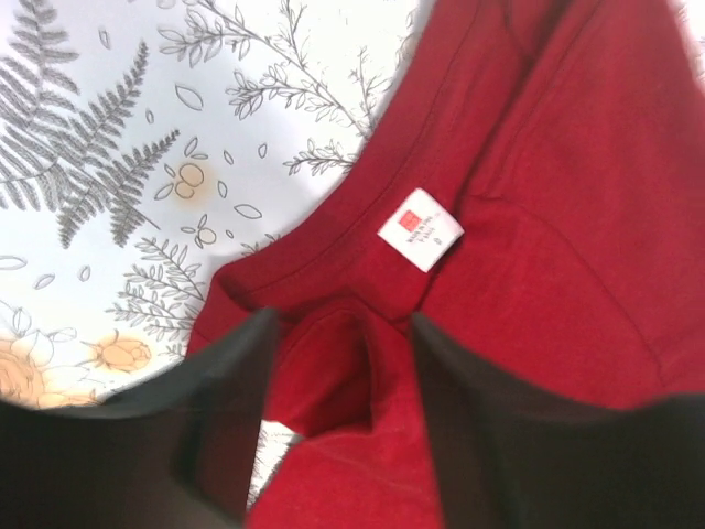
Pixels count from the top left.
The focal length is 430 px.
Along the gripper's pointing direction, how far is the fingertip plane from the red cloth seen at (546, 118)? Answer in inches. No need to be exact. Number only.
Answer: 3
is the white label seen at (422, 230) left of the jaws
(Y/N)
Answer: N
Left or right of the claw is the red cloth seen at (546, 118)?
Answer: right
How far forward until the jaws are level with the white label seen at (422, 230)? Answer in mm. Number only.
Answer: 48
